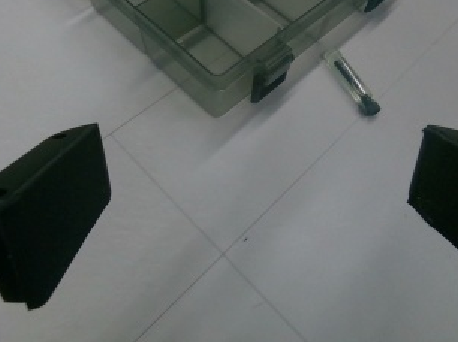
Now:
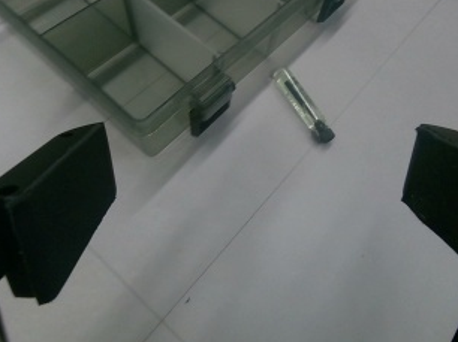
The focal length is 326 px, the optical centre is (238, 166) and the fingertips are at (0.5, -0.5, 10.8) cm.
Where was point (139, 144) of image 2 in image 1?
[207, 105]
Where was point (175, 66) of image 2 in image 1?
[236, 44]
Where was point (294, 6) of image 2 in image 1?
out of view
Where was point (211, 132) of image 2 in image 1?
[269, 100]
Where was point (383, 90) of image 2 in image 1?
[426, 73]
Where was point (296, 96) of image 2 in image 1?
[344, 74]
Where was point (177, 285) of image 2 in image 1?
[236, 227]
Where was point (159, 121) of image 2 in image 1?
[230, 80]
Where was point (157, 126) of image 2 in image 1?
[228, 84]
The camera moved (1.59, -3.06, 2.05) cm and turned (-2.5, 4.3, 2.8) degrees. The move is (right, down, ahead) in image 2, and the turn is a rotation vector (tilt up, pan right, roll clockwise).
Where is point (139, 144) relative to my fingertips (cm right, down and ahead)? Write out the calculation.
Match in image 1: (207, 105)
Lens distortion: small
Without the rotation = (207, 105) rotated by (2.5, -4.3, -2.8) degrees = (178, 92)
Shift in y = 92 − 144 = -52 px
Pixels from centre = 92 − 166 = -74 px
Depth = (focal length × move down − pixels from centre × move ahead) / shift = (326 × (-3.06) − (-74) × 2.05) / (-52) = (-997.56 − (-151.7)) / (-52) = -845.86 / (-52) = 16.3 cm
Right of the camera = (x − centre x) × depth / focal length = (139 − 238) × 16.3 / 326 = -5.0 cm
Down from the camera = (y − centre y) × depth / focal length = (144 − 166) × 16.3 / 326 = -1.1 cm
Offset = (right, down, depth) − fingertips = (-5.0, -1.1, 16.3) − (0.5, -0.5, 10.8) = (-5.5, -0.6, 5.5) cm
Between the fingers? no
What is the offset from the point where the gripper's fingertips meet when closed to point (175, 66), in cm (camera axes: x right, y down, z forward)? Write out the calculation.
Match in image 1: (236, 44)
Lens distortion: small
Without the rotation = (236, 44) rotated by (2.5, -4.3, -2.8) degrees = (205, 28)
Shift in y = 28 − 66 = -38 px
Pixels from centre = 28 − 166 = -138 px
Depth = (focal length × move down − pixels from centre × move ahead) / shift = (326 × (-3.06) − (-138) × 2.05) / (-38) = (-997.56 − (-282.9)) / (-38) = -714.66 / (-38) = 18.8 cm
Right of the camera = (x − centre x) × depth / focal length = (175 − 238) × 18.8 / 326 = -3.6 cm
Down from the camera = (y − centre y) × depth / focal length = (66 − 166) × 18.8 / 326 = -5.8 cm
Offset = (right, down, depth) − fingertips = (-3.6, -5.8, 18.8) − (0.5, -0.5, 10.8) = (-4.1, -5.3, 8.0) cm
Between the fingers? no
